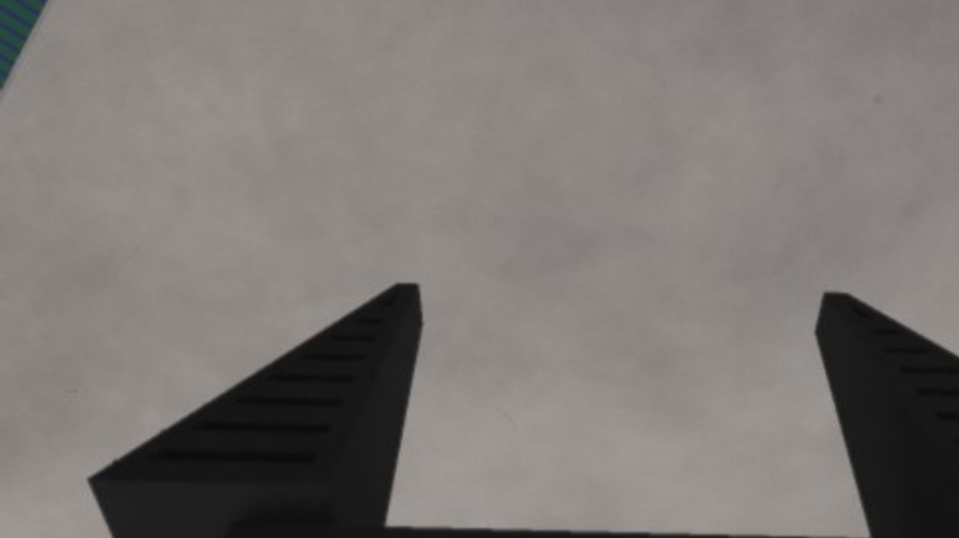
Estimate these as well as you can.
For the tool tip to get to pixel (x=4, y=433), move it 20.5 cm left, 11.8 cm down and 7.0 cm forward.
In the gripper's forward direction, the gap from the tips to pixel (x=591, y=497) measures 7.1 cm.
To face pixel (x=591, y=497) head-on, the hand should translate 0.1 cm left and 14.7 cm down.
